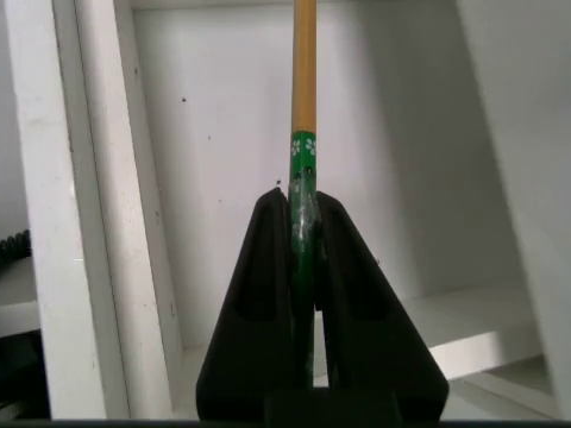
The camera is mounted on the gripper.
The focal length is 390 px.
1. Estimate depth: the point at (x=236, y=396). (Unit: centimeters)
6.7 cm
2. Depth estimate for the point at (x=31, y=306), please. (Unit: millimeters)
385 mm
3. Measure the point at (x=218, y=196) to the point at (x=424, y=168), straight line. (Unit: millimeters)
176 mm
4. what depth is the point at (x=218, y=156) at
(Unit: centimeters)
31.0 cm
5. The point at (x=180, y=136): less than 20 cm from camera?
no
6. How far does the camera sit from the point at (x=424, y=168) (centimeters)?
33.5 cm
